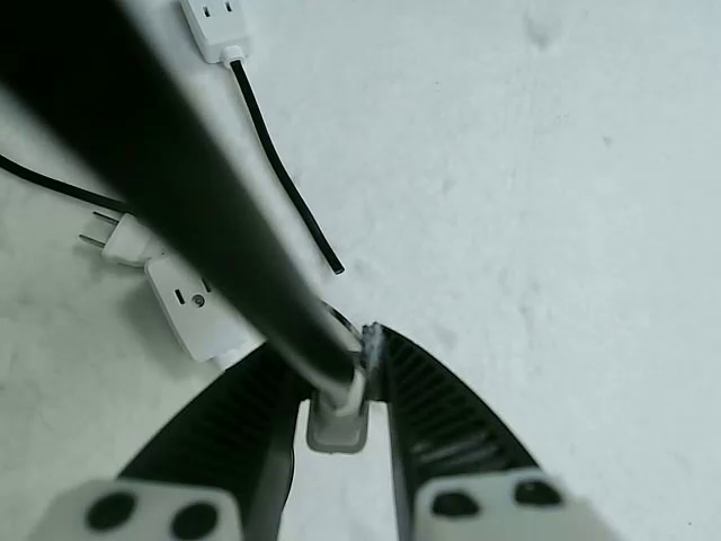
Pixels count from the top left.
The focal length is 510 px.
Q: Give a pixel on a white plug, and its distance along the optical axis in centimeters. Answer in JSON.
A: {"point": [132, 240], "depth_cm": 23.5}
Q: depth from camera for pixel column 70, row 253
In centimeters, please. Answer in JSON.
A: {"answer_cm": 24.1}
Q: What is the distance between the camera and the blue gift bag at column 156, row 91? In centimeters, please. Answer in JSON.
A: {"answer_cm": null}
